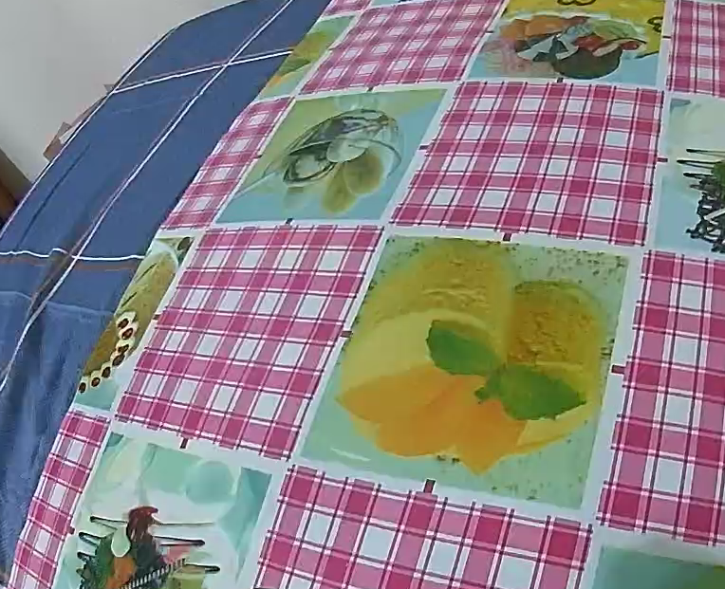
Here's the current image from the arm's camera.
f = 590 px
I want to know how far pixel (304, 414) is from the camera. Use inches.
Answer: approximately 9.6 inches
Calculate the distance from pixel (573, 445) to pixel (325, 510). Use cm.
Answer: approximately 9.8 centimeters
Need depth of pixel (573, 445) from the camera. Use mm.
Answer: approximately 192 millimeters
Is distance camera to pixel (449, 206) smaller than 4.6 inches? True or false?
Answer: false
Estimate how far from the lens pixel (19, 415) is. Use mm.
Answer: approximately 332 millimeters
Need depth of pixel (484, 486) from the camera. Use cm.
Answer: approximately 19.5 centimeters
